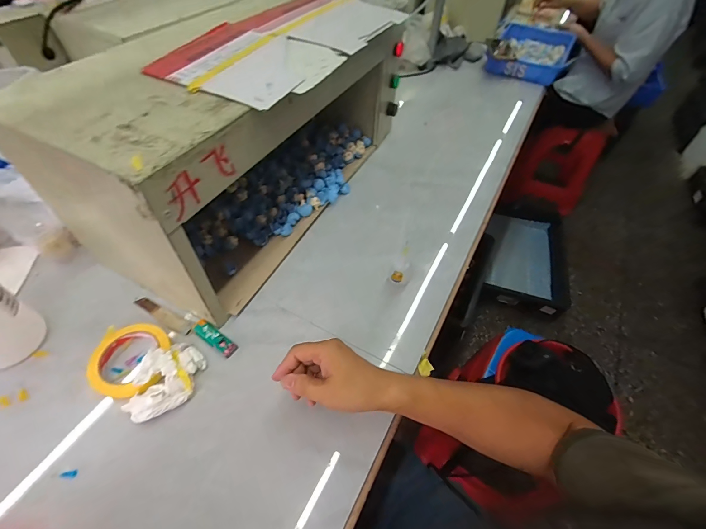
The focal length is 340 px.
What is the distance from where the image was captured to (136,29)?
1.763 feet

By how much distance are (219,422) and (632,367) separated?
4.735ft

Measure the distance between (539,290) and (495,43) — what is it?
99.8 centimetres

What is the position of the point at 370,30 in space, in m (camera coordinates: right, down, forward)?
(0.029, -0.380, 0.546)

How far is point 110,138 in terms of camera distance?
1.166 ft

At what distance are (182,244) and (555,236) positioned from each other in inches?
63.23

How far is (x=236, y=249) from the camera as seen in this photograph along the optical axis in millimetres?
604

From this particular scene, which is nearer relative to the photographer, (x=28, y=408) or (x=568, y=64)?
(x=28, y=408)

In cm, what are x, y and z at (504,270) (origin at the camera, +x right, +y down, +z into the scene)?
(67.5, 2.5, 150.3)

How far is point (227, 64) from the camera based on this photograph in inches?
18.03

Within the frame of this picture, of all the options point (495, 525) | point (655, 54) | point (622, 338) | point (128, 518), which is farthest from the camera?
point (622, 338)

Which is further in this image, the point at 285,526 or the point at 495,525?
the point at 495,525

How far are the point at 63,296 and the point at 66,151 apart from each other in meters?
0.329

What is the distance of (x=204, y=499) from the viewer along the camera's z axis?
39.3 centimetres

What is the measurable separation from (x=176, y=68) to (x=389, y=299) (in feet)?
1.495

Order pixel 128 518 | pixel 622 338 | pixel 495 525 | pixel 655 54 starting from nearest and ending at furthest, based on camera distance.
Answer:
pixel 128 518, pixel 495 525, pixel 655 54, pixel 622 338

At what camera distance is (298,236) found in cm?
63.7

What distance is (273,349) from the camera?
511 millimetres

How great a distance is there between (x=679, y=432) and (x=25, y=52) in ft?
6.385

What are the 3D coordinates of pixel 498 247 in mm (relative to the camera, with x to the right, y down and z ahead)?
(672, -76, 1550)

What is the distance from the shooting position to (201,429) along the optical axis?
434 mm

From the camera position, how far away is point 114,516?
14.71 inches

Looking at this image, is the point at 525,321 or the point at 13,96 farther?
the point at 525,321
